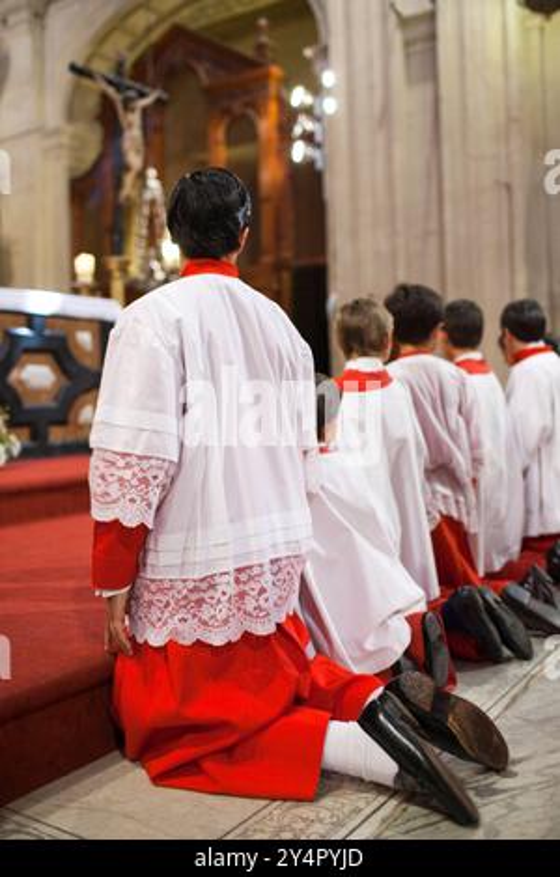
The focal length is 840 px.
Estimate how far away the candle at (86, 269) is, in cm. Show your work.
Edges: (84, 251), (84, 285)
True size ≈ 24.7 cm
Size in the image = 285 - 251 = 34 px
Depth = focal length · true size / size in the image = 840 · 24.7 / 34 = 610.2 cm
